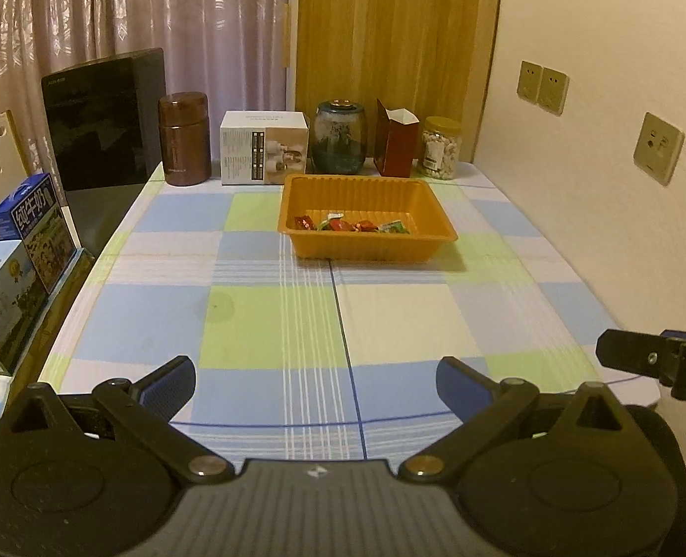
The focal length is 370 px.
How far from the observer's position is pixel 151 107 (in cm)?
86.6

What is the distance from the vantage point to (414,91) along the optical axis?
828 mm

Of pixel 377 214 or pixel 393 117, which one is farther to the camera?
pixel 393 117

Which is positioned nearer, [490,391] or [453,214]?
[490,391]

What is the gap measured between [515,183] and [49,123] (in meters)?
1.253

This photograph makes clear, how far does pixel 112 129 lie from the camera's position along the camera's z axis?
800mm

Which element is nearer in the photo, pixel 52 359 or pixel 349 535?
pixel 349 535

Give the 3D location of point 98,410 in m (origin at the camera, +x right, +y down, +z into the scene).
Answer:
(-0.061, 0.034, 0.074)

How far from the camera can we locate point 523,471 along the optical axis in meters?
0.056

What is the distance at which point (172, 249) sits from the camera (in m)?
0.558

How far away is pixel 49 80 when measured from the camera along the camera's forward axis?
65.4 centimetres

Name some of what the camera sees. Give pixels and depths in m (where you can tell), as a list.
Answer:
- dark glass jar [340,137]
- brown flask [184,139]: 0.672 m
- white box [264,148]: 0.710 m
- red carton [394,139]: 0.764 m

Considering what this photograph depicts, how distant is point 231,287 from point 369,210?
0.320m

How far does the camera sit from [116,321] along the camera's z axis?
0.425 m

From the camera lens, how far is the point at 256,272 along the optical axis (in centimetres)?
53.8

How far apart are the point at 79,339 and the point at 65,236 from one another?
27.85 inches

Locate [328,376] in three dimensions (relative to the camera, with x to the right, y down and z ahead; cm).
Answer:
(-1.5, 11.0, 40.7)

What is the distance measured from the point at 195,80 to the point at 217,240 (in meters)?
1.258
